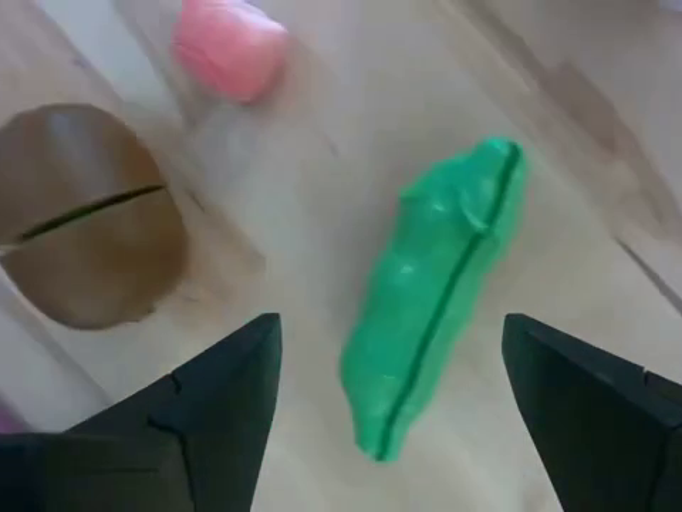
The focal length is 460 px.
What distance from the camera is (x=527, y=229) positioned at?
0.142 meters

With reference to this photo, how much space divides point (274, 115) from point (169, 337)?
3.52 inches

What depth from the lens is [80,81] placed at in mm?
163

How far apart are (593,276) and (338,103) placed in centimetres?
9.7

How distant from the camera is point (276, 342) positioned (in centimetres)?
9.7

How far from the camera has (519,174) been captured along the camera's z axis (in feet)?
0.384

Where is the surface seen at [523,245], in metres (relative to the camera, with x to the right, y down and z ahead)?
(0.057, -0.003, 0.143)

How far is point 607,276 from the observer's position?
140 millimetres

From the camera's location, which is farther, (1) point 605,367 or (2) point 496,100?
(2) point 496,100

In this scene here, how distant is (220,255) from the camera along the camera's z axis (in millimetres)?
164

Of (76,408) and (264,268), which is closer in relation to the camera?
(264,268)

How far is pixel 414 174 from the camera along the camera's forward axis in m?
0.146

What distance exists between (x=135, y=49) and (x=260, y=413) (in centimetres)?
13.1

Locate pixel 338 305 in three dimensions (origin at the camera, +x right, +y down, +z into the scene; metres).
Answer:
(-0.001, 0.017, 0.158)

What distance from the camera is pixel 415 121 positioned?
143 mm

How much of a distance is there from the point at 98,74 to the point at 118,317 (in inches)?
3.34

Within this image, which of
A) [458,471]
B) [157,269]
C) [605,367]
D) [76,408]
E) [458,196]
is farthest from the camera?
[76,408]
